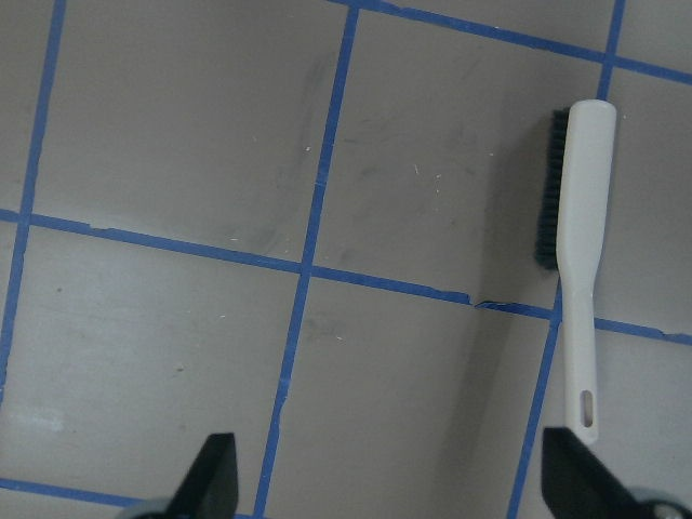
Is point <290, 43> nearer than 12in to the camera or not? Yes or no? no
Kindly provide the distance between point <422, 261> and point <48, 383>. Answer in inches. approx. 13.8in
Length of the straight line joining point <251, 465> and point <460, 481>? Answer in inches. approx. 7.7in
